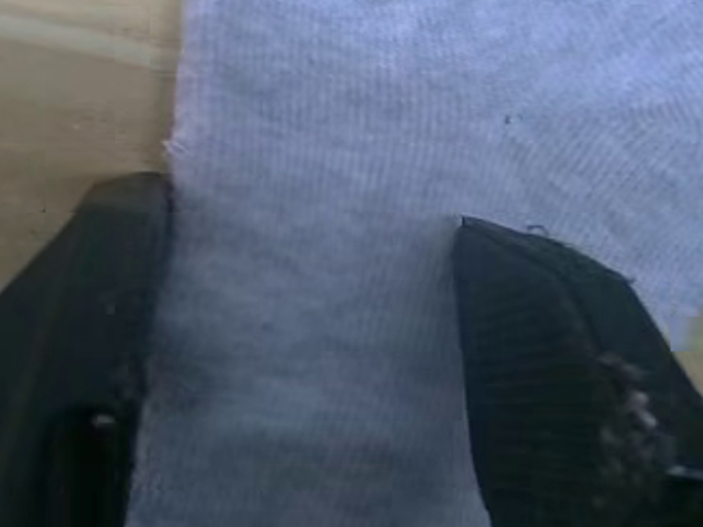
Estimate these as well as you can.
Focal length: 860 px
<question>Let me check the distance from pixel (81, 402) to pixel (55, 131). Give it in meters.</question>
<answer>0.048 meters</answer>
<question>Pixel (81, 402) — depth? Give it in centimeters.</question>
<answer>6.1 centimeters</answer>
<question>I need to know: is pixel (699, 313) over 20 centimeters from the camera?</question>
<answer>No</answer>
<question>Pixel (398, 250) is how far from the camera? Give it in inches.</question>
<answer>3.9 inches</answer>
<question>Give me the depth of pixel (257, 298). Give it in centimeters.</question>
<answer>9.6 centimeters</answer>
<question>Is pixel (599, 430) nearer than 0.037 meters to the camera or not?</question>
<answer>No</answer>
